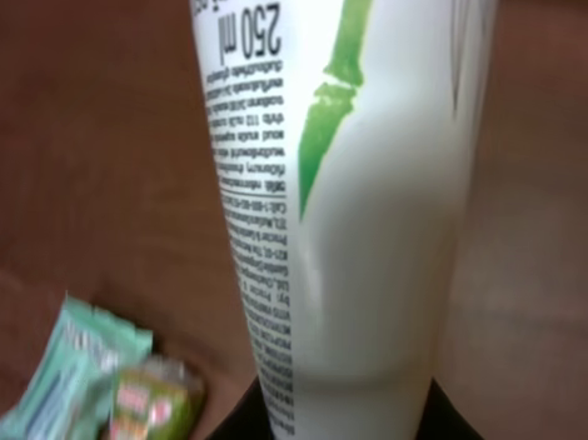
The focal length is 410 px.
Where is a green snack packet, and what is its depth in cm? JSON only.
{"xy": [160, 391], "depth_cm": 27.2}
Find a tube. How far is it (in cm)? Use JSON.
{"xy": [343, 70], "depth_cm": 5.0}
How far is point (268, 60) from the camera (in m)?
0.05
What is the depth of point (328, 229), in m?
0.05
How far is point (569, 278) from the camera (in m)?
0.28
